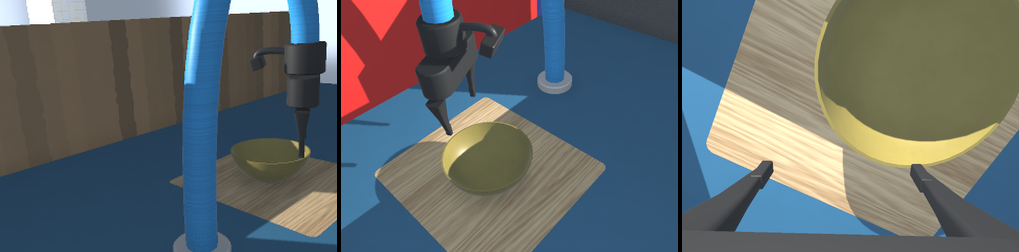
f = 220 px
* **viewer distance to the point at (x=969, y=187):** 29.4 cm
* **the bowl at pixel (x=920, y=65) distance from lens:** 24.4 cm
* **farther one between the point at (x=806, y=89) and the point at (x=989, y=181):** the point at (x=989, y=181)
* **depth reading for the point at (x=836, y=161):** 27.8 cm
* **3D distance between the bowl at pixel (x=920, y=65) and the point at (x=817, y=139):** 14.6 cm
